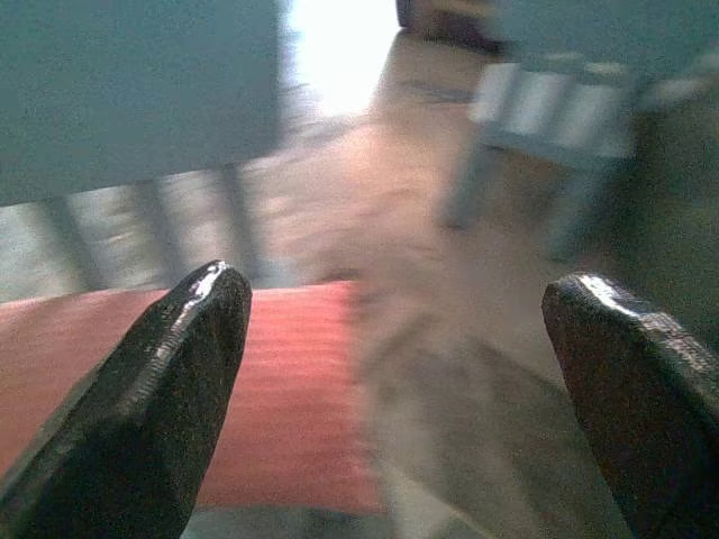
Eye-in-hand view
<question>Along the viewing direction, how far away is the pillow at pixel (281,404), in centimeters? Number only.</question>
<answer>42.7</answer>
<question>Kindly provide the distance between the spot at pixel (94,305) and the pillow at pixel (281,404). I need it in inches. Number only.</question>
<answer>9.4</answer>
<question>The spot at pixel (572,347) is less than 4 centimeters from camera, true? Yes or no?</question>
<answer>no</answer>
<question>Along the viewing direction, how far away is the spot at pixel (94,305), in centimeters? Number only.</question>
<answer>49.1</answer>
